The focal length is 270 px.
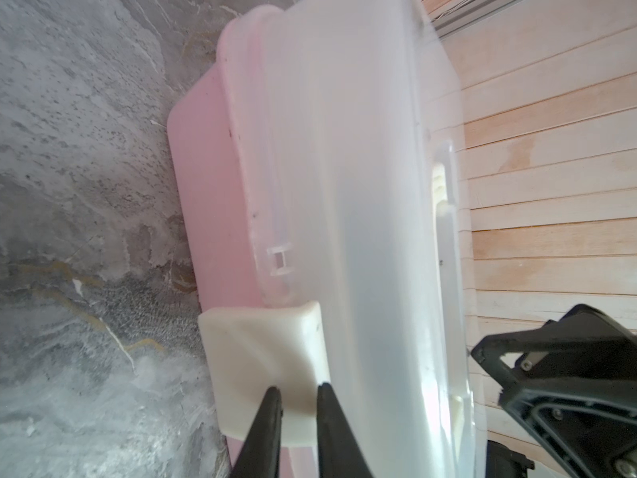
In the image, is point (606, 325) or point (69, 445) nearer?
point (69, 445)

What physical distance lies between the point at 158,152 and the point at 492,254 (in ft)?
2.433

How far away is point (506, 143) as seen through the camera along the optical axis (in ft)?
2.092

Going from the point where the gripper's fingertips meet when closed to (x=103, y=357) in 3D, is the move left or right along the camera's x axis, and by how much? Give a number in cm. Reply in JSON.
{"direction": "left", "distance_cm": 9.4}

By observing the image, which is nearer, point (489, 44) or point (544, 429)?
point (544, 429)

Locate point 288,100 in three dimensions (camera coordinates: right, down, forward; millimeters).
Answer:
(-11, -46, 95)

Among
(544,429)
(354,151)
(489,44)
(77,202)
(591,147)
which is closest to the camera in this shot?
(354,151)

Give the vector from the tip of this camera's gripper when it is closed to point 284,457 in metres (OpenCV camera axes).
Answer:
(-0.006, 0.031, 0.015)

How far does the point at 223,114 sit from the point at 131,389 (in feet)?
0.434

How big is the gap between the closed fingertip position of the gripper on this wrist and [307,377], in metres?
0.009

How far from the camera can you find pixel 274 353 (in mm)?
95

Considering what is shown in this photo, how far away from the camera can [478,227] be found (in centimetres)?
68.8

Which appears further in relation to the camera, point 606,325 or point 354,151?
point 606,325

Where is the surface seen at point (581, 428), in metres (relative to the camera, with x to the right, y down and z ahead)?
(0.132, 0.089, 0.143)

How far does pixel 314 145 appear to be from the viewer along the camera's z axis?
94 mm

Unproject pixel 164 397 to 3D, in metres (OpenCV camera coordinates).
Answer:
(-0.085, 0.082, 0.139)

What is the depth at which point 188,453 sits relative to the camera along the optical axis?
14.7 centimetres

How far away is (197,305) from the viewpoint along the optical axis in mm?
158

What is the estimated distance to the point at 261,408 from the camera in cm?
7.9

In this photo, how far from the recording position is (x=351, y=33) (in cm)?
8.6

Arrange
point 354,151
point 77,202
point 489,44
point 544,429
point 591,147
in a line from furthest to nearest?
point 489,44
point 591,147
point 544,429
point 77,202
point 354,151

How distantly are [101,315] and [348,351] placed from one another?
0.379 ft

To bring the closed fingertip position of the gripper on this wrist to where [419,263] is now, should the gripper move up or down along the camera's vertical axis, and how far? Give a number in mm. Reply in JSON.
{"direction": "up", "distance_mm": 46}

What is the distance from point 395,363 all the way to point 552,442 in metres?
0.116

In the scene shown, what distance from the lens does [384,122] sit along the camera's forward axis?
0.283ft

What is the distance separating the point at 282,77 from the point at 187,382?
0.157m

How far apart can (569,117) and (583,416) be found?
0.650 m
